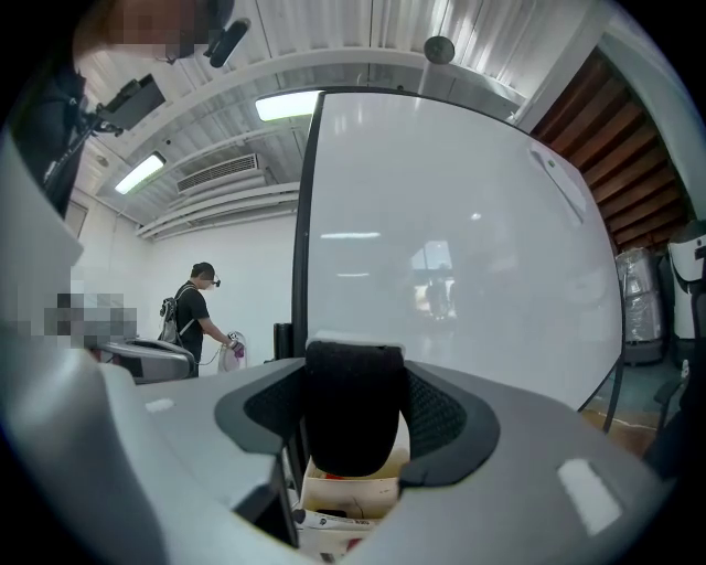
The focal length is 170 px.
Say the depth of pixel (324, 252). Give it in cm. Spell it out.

Twenty-one centimetres

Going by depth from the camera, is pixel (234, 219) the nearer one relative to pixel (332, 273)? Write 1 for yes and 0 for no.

0

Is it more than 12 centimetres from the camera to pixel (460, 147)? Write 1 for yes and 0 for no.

1

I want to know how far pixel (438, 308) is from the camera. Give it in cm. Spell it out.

Twenty centimetres

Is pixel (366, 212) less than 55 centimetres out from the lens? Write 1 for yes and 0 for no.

1

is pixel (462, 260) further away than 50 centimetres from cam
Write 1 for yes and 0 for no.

0

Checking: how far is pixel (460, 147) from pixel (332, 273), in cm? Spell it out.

Thirty-eight centimetres

